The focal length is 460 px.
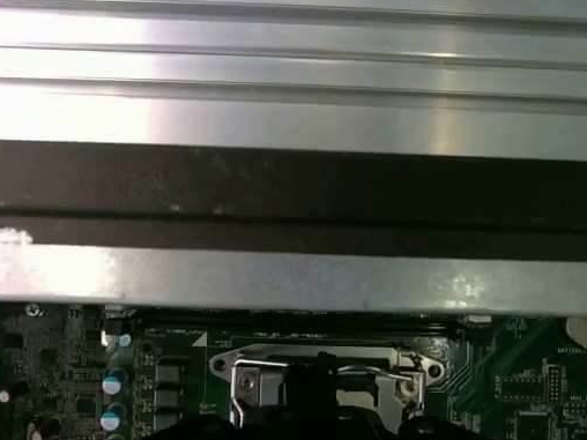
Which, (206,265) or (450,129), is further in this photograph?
(450,129)

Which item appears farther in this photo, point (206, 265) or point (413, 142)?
point (413, 142)

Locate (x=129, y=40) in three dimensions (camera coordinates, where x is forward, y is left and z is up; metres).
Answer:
(0.223, 0.082, 0.090)

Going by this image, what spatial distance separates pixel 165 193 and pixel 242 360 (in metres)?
0.163

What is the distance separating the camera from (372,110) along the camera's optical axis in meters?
0.232

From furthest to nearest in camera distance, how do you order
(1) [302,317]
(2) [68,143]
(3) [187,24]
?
(3) [187,24], (1) [302,317], (2) [68,143]

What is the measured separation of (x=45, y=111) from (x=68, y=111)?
0.038 ft

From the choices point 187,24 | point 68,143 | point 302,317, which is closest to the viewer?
point 68,143

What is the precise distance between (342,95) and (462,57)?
0.209 ft

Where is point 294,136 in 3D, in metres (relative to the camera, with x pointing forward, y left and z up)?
(0.231, 0.000, 0.042)

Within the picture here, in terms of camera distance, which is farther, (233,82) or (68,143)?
(233,82)

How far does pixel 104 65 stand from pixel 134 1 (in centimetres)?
3.5

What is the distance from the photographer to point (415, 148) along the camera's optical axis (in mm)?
234

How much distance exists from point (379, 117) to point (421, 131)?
0.022m

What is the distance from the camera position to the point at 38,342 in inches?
7.85

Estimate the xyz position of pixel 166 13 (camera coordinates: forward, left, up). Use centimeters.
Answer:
(22.4, 6.4, 10.4)

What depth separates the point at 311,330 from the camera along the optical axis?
20.4 cm

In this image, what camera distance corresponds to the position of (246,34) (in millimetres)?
226

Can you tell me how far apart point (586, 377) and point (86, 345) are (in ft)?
0.739

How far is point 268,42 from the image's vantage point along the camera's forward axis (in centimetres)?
22.7

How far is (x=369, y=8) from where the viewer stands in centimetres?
22.6

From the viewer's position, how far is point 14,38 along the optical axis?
22.0 centimetres

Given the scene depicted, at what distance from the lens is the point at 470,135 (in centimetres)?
23.4
